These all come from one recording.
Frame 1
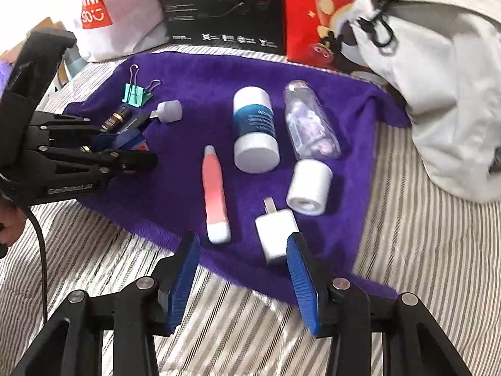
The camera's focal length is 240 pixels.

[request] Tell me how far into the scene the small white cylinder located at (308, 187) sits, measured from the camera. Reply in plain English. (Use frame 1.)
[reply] Around 16.1 cm.
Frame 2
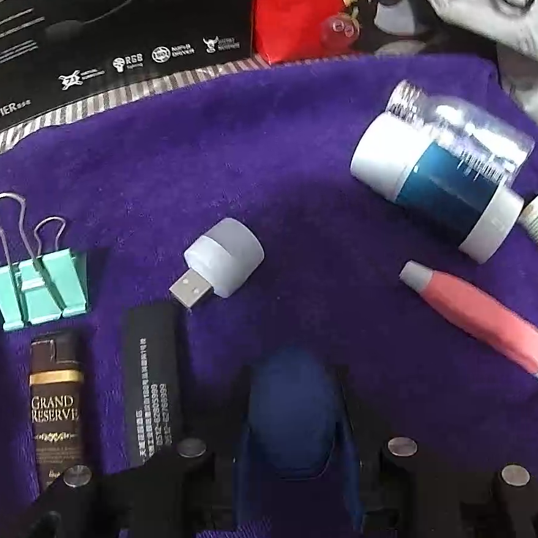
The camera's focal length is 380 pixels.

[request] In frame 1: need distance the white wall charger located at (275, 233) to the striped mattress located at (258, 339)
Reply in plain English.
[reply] My estimate is 7.8 cm.
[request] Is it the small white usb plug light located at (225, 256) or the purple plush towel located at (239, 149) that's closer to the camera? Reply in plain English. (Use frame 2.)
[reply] the small white usb plug light
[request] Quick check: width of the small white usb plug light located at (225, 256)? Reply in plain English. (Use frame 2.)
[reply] About 2.3 cm.
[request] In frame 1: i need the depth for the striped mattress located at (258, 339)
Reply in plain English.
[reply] Approximately 13.7 cm.
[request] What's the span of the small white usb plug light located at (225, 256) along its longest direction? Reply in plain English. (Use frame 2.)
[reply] 3.6 cm, roughly.
